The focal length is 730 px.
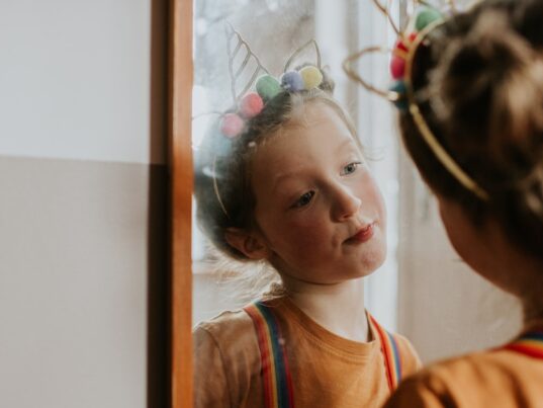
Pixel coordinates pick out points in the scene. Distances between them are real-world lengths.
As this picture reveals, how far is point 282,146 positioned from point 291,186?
5 cm

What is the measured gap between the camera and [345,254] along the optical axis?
811 millimetres

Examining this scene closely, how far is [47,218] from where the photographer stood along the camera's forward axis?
765 millimetres

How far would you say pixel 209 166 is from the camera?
0.81 m

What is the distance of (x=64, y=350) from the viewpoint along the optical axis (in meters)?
0.77

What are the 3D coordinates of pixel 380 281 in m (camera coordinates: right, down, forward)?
(0.12, 0.09, 0.83)

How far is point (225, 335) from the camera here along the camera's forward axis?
2.62ft

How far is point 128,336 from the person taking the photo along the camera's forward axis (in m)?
0.81

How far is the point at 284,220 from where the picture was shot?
81cm

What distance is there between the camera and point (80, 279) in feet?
2.56

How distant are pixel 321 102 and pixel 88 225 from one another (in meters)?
0.29

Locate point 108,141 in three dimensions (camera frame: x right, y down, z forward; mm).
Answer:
(-179, -69, 805)

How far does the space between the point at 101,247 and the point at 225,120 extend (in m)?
0.19

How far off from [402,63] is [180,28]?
27cm

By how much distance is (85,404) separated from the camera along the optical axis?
78cm

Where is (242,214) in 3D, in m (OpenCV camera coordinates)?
(-0.03, 0.01, 0.81)

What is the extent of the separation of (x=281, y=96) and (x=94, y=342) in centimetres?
34

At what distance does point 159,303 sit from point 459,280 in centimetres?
34
